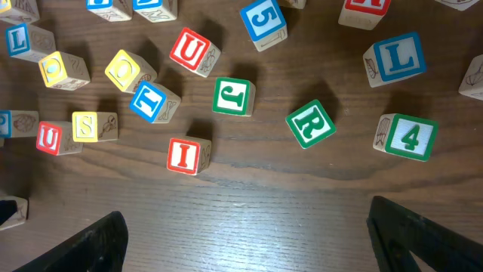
Which should be considered farther from the gripper's fingertips, the wooden cube seen at (190, 148) or the yellow-topped cube seen at (94, 125)?
Answer:
the yellow-topped cube
Which direction in the image should the block seen at (395, 63) move to be in line with the gripper? Say right or left.
Answer:
left
Direction in the image for moving the block seen at (395, 63) to the wooden cube seen at (190, 148)? Answer up or down.
Answer:
down
If the gripper were moved 9.5 in forward, would its fingertips pass beyond the block seen at (395, 63)? Yes or no?
Answer:
yes
